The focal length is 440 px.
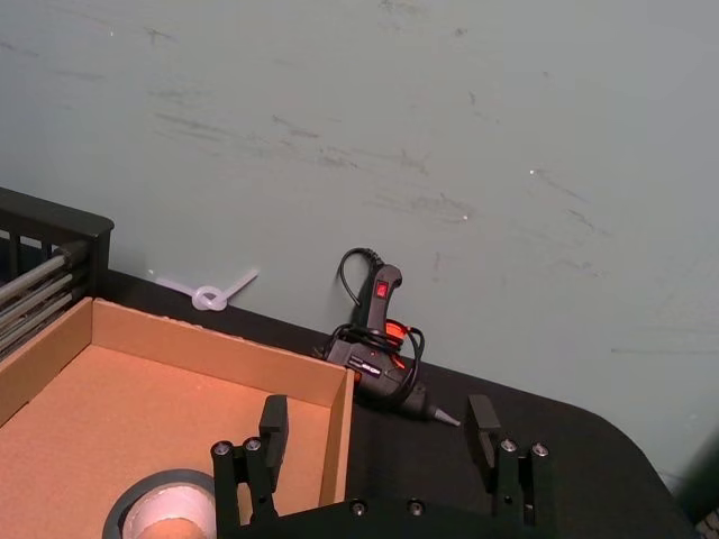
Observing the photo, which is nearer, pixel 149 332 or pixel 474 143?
pixel 149 332

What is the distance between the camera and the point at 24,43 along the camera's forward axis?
35.1 centimetres

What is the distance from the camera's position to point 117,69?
0.351 m

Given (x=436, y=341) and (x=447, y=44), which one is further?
(x=436, y=341)

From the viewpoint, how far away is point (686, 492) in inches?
18.74

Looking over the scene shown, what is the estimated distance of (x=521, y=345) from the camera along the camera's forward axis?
0.419m

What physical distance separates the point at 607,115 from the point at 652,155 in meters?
0.050

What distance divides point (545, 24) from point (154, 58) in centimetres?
29.6

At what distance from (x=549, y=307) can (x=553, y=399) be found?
0.107 meters

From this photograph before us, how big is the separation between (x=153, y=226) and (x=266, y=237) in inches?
4.21

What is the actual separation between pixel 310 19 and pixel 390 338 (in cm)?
24.7

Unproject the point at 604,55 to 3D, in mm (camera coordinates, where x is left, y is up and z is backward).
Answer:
(-175, 159, -316)

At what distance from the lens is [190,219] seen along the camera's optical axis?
15.61 inches

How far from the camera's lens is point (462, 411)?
1.264 ft

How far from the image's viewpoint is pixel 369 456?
311mm

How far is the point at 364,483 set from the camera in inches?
11.38

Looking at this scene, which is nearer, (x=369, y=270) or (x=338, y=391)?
(x=338, y=391)

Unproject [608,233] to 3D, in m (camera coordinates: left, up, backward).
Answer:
(-0.206, 0.036, -0.368)

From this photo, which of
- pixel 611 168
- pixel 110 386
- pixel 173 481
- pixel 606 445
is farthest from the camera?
pixel 606 445

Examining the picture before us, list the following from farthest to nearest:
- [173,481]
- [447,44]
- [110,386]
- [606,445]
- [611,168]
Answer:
[606,445] > [611,168] > [447,44] > [110,386] > [173,481]

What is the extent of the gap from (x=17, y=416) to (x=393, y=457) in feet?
0.783

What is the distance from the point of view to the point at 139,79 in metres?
0.352

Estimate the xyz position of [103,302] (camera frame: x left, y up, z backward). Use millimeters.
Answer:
(186, -19, -316)
